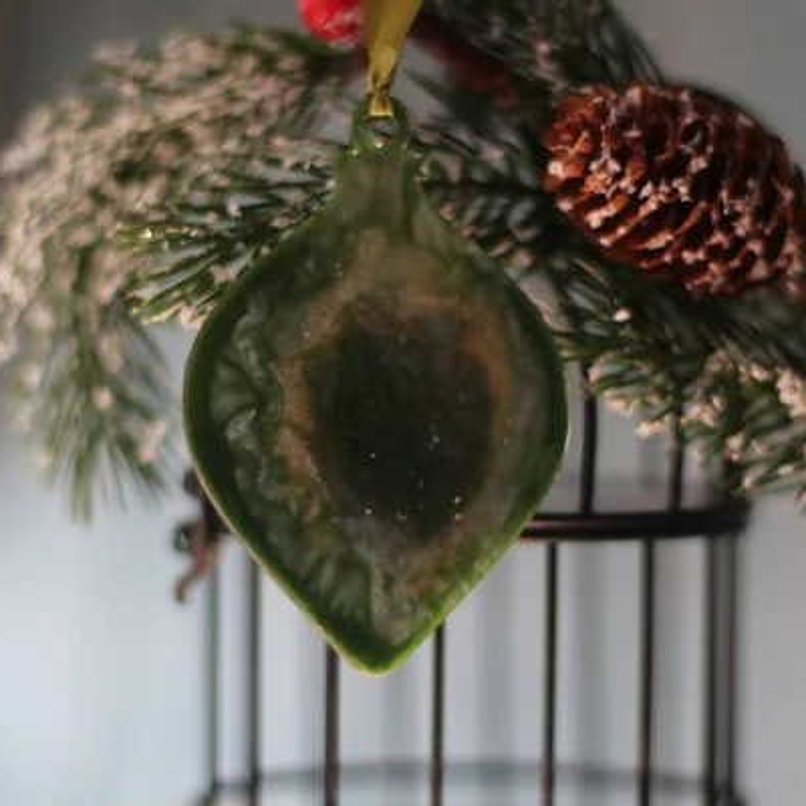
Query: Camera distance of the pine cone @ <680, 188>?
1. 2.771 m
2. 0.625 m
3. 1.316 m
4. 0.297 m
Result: 4. 0.297 m
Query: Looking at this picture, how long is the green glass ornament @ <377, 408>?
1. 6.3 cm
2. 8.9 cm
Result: 2. 8.9 cm
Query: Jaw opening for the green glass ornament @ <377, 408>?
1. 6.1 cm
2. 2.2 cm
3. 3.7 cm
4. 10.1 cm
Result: 1. 6.1 cm
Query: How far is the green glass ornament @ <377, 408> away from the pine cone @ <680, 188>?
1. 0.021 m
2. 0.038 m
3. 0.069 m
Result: 3. 0.069 m
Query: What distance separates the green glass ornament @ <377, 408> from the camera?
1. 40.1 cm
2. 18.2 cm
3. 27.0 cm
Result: 3. 27.0 cm
